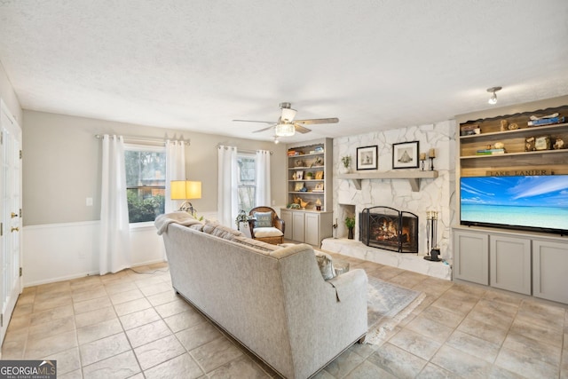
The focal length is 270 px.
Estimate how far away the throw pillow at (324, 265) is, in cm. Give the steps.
Edge pixels: (320, 251), (330, 279)
Real size ≈ 24.1 cm
Apparent size = √((330 − 320)² + (279 − 251)²) = 30 px
Distance from the camera = focal length × real size / apparent size = 270 × 24.1 / 30 = 216.9 cm
